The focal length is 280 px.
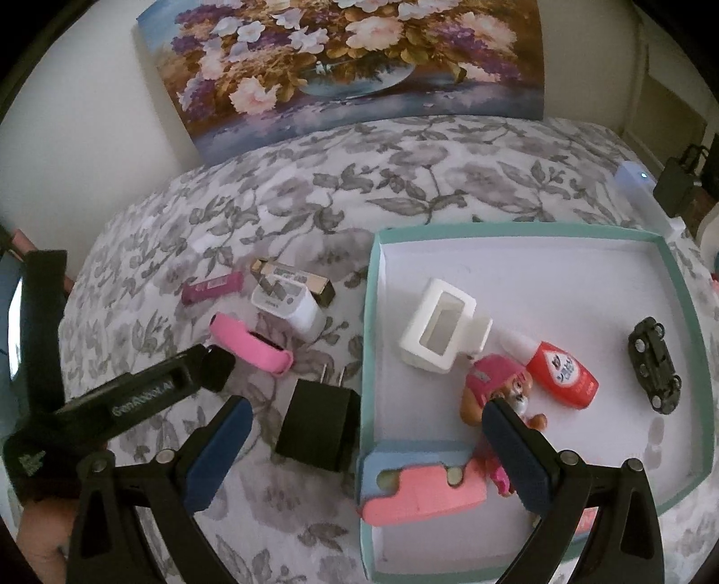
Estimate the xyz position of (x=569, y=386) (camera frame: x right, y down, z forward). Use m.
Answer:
(0.124, 0.042, 0.130)

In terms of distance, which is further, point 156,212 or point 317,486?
point 156,212

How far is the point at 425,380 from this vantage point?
173mm

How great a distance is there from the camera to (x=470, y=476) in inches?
4.79

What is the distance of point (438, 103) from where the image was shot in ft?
0.991

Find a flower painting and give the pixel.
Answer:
(351, 63)

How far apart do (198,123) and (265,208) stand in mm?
276

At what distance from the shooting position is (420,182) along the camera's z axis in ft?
0.835

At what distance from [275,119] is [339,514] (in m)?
0.499

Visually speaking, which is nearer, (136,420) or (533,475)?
(533,475)

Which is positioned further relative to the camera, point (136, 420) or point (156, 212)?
point (156, 212)

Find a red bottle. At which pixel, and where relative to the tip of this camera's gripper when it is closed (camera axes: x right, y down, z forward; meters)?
(562, 373), offset (0.118, -0.002, 0.004)

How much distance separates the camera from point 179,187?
0.411m

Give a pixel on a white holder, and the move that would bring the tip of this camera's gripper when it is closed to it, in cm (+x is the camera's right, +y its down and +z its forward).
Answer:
(443, 333), offset (4.5, -2.7, 2.9)

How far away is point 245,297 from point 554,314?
0.260 metres

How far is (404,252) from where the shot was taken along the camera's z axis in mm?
209

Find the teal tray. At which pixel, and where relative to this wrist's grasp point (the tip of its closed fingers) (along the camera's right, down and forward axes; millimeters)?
[369, 315], offset (2, -38, 43)

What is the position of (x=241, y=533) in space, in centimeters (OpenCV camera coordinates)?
(-9.4, 16.6, 14.7)

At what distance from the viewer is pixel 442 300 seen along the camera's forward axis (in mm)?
164

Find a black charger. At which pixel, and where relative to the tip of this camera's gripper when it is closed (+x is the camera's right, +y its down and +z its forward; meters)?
[321,422], offset (-0.026, 0.025, 0.022)

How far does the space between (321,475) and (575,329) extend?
0.208 metres

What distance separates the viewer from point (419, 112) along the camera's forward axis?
0.320 meters

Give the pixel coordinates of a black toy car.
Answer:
[654, 371]
